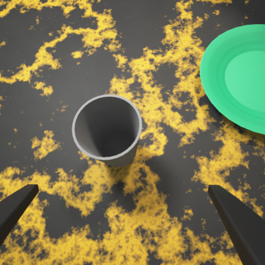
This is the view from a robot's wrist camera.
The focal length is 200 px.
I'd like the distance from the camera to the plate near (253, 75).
35.6 cm from the camera.

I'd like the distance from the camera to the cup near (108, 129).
31.5 cm from the camera.

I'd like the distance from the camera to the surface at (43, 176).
32.4 cm from the camera.

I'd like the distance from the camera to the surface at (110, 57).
39.8 cm from the camera.

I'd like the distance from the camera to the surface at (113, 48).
40.6 cm from the camera.

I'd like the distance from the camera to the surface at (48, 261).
28.1 cm from the camera.

